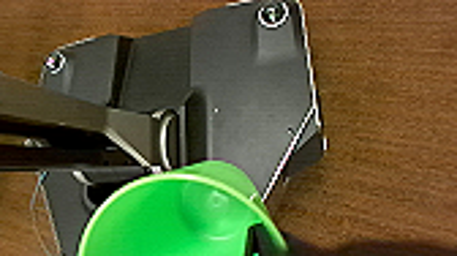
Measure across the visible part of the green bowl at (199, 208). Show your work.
True span ≈ 8.7 cm
Endpoints: (99, 208), (265, 208)
Span in pixels = 265 − 99 = 166 px
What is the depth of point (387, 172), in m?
0.625
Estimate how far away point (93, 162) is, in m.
0.294
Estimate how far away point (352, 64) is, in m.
0.680
